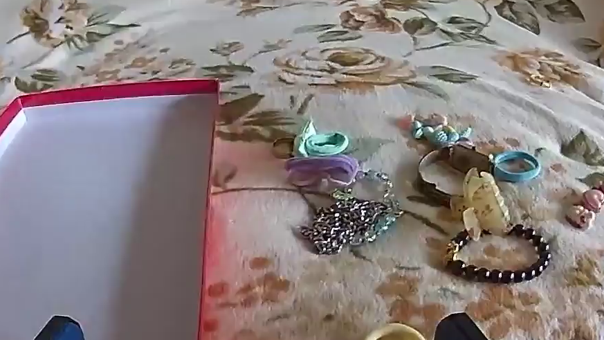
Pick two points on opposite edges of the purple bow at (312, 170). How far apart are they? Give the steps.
True size ~ 5.2 cm
Edge pixels: (286, 171), (359, 169)
Apparent size = sqrt((359 - 286)**2 + (171 - 169)**2) = 73 px
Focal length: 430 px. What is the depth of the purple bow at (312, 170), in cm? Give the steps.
Distance = focal length * true size / apparent size = 430 * 5.2 / 73 = 30.6 cm
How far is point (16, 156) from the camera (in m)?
0.342
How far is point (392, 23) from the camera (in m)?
0.526
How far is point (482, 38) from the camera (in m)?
0.502
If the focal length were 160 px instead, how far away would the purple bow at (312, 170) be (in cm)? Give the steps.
Distance = focal length * true size / apparent size = 160 * 5.2 / 73 = 11.4 cm
